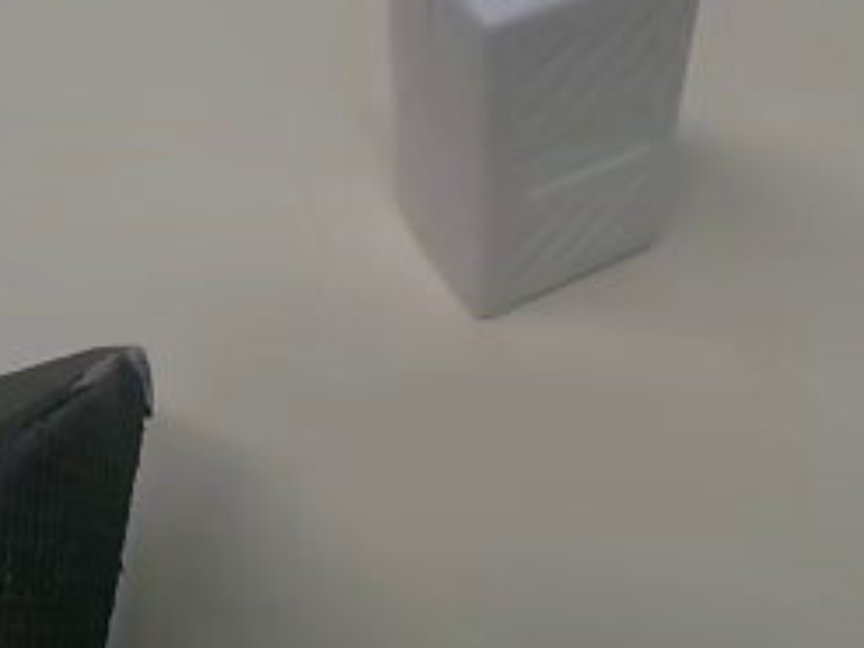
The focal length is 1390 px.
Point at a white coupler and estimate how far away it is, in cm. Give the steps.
Location: (547, 71)
Opposite edges: (394, 91), (683, 72)
Span in pixels = sqrt((683 - 394)**2 + (91 - 72)**2) = 290 px
Real span ~ 2.3 cm
Distance = focal length * real span / span in pixels = 1390 * 2.3 / 290 = 11.0 cm
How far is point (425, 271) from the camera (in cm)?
12.2
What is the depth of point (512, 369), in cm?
11.7
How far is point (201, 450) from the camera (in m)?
0.110
